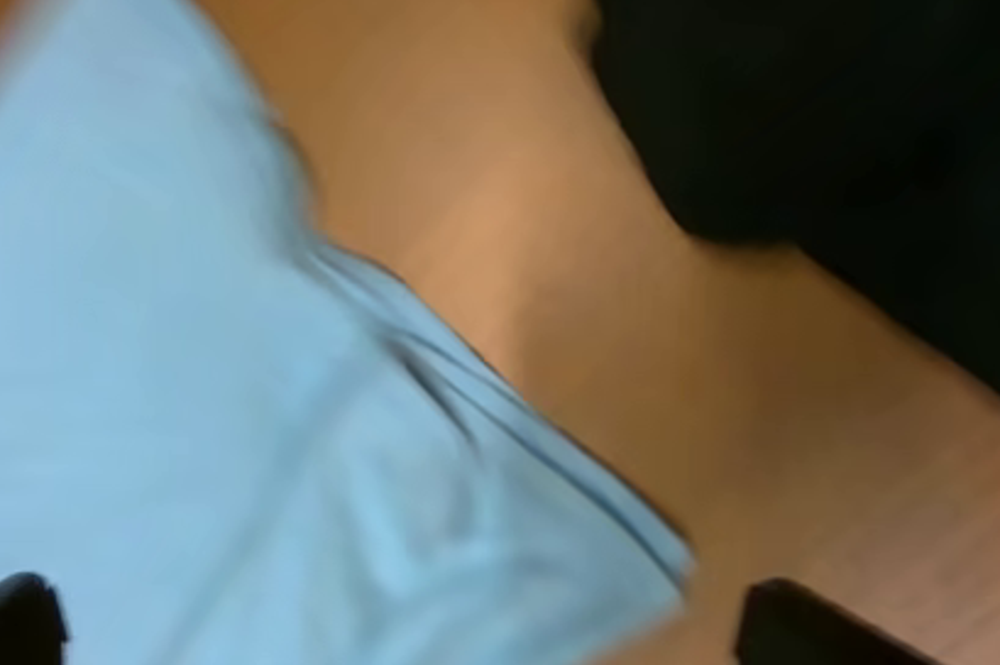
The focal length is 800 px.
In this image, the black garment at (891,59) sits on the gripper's right.
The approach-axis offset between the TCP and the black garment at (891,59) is 14.9 centimeters.
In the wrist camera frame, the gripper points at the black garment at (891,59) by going up.
